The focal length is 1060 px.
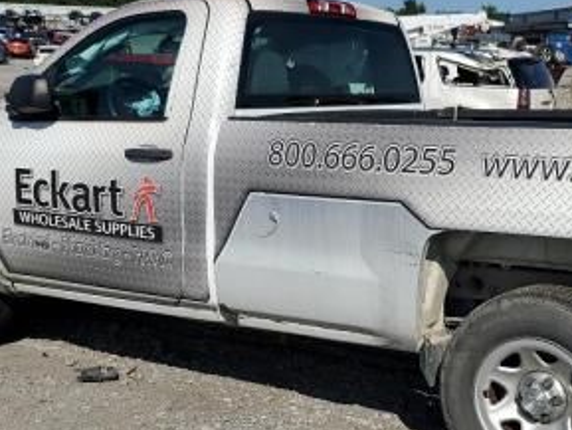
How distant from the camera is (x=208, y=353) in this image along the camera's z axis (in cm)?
630

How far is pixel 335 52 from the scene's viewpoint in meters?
5.73

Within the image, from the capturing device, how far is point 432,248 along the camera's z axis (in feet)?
14.5

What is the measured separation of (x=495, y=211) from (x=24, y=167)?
2.70m

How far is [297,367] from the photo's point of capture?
603cm

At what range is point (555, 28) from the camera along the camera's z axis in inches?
2793

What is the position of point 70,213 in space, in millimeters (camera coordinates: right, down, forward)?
(-1082, -7, 5520)

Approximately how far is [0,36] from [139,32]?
2100 inches

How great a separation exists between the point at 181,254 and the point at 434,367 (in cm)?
137

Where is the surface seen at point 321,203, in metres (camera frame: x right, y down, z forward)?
(0.16, -0.05, 4.58)

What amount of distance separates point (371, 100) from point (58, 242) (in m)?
1.82

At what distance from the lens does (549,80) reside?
66.1ft

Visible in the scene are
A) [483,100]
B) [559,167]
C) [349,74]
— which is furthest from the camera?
[483,100]

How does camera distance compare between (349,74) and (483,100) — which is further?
(483,100)

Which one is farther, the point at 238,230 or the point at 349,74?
the point at 349,74

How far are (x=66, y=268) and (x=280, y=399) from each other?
4.24 ft

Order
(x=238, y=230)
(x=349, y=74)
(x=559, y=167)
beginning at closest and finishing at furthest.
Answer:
(x=559, y=167), (x=238, y=230), (x=349, y=74)

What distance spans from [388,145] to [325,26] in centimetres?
153

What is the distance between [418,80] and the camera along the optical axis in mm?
6252

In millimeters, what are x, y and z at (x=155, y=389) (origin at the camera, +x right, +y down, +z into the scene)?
(-691, 931, 5729)

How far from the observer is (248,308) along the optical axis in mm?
4939

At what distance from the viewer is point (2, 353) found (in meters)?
6.36
